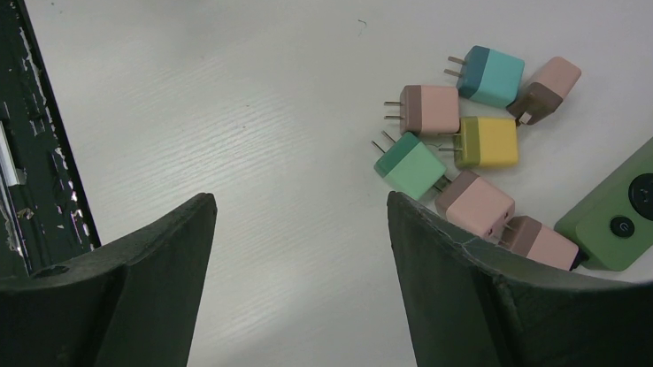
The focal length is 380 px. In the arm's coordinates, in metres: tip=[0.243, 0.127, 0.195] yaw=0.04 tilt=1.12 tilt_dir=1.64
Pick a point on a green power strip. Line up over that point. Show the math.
Green power strip: at (626, 212)
Spot straight below the gripper: (314, 225)
Gap right in the image ≈ 0.238 m
Gap up in the image ≈ 0.004 m
Image right, in the arm's axes = (cos(yaw), sin(yaw)) = (cos(0.04), sin(0.04)) = (0.999, 0.040)
Image up, in the arm's axes = (-sin(yaw), cos(yaw)) = (-0.040, 0.999)
Move = gap right · image right + gap up · image up = 0.238 · (0.999, 0.040) + 0.004 · (-0.040, 0.999) = (0.238, 0.014) m
New position = tip + move = (0.243, 0.127) + (0.238, 0.014) = (0.481, 0.141) m
Length of the move = √(0.238² + 0.014²) = 0.238 m
Lined up already (within 0.02 m)? 0.238 ≥ 0.02, so no
